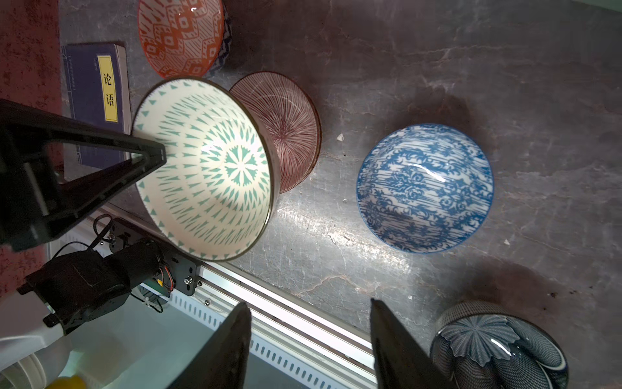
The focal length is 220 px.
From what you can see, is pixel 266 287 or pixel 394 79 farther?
pixel 266 287

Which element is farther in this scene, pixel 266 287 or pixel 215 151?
pixel 266 287

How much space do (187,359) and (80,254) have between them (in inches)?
10.67

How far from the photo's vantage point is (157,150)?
163 millimetres

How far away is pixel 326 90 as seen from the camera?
26.6cm

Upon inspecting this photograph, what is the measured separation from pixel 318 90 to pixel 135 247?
14.67 inches

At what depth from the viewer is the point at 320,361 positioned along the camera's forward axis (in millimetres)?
343

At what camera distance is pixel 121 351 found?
0.48 m

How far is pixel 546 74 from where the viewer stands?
20.9 cm

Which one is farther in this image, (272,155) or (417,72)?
(417,72)

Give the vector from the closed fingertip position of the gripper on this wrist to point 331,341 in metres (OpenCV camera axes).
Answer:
(0.036, 0.162, 0.237)

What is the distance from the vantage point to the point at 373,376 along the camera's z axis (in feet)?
1.07

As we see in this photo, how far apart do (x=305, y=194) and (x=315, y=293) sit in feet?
0.47

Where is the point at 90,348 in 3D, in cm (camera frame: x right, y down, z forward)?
(-51.3, 34.9, 51.7)

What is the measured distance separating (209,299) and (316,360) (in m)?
0.20

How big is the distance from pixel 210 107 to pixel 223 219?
86mm

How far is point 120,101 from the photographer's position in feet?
1.12

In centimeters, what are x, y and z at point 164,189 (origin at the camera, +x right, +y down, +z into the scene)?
(-11.6, -0.1, 17.7)

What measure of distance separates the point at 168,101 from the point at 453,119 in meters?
0.27

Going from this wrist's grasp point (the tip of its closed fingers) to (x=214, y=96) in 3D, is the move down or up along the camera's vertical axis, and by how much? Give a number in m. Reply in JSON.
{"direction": "up", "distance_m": 0.108}

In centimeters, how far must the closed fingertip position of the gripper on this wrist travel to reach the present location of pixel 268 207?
6.6

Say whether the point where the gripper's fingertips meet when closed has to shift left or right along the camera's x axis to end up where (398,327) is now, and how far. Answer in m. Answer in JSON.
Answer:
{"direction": "right", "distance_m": 0.031}

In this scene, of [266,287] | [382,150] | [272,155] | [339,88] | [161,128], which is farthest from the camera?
[266,287]

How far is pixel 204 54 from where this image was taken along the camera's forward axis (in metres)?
0.29

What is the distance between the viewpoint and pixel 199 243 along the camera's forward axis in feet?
0.56

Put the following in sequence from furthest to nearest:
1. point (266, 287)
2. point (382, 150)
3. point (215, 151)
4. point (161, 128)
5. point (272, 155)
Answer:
point (266, 287) → point (382, 150) → point (215, 151) → point (161, 128) → point (272, 155)

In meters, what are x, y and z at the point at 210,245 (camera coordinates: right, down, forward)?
(-0.075, 0.039, 0.169)
